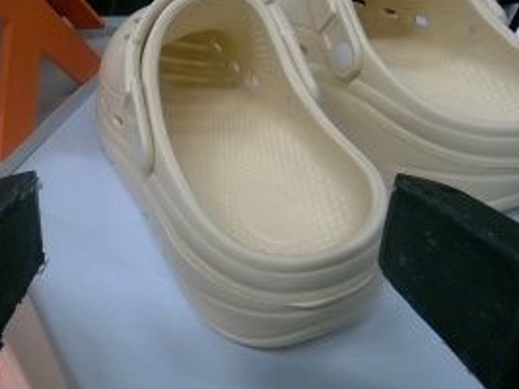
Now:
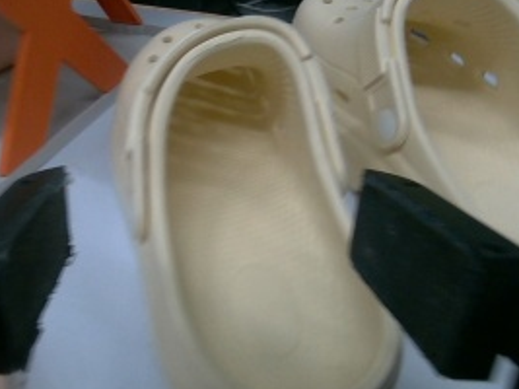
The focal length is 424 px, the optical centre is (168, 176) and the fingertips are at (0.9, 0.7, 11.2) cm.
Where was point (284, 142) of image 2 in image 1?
[258, 88]
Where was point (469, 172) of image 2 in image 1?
[418, 90]
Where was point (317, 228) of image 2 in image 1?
[302, 142]
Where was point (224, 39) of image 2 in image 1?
out of view
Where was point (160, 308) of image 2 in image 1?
[178, 216]
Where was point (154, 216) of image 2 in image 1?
[160, 143]
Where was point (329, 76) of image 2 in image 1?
[290, 20]
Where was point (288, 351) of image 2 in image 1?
[295, 235]
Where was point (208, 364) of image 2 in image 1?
[230, 239]
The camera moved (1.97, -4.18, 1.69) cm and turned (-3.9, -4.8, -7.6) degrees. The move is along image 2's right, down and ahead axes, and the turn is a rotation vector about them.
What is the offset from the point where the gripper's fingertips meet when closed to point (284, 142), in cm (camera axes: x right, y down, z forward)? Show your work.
Match in image 1: (258, 88)
Lens distortion: small
With the camera's turn undone = (258, 88) rotated by (3.9, 4.8, 7.6) degrees = (311, 71)
Disparity in y = 71 - 142 = -71 px
Pixels from centre = 71 - 176 = -105 px
Depth = (focal length * move down - pixels from centre * move ahead) / disparity = (424 * (-4.18) - (-105) * 1.69) / (-71) = (-1772.32 - (-177.45)) / (-71) = -1594.87 / (-71) = 22.5 cm
Right of the camera = (x - centre x) * depth / focal length = (284 - 168) * 22.5 / 424 = 6.2 cm
Down from the camera = (y - centre y) * depth / focal length = (142 - 176) * 22.5 / 424 = -1.8 cm
From the fingertips = (right, down, depth) - fingertips = (6.2, -1.8, 22.5) - (0.9, 0.7, 11.2) = (5.3, -2.5, 11.3) cm
Between the fingers? no
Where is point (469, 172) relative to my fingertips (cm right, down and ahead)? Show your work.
Match in image 1: (418, 90)
Lens distortion: small
With the camera's turn undone = (418, 90) rotated by (3.9, 4.8, 7.6) degrees = (485, 93)
Disparity in y = 93 - 172 = -79 px
Pixels from centre = 93 - 176 = -83 px
Depth = (focal length * move down - pixels from centre * move ahead) / disparity = (424 * (-4.18) - (-83) * 1.69) / (-79) = (-1772.32 - (-140.27)) / (-79) = -1632.05 / (-79) = 20.7 cm
Right of the camera ~ 14.9 cm
Down from the camera ~ -0.2 cm
From the fingertips = (right, down, depth) - fingertips = (14.9, -0.2, 20.7) - (0.9, 0.7, 11.2) = (14.0, -0.9, 9.5) cm
Between the fingers? no
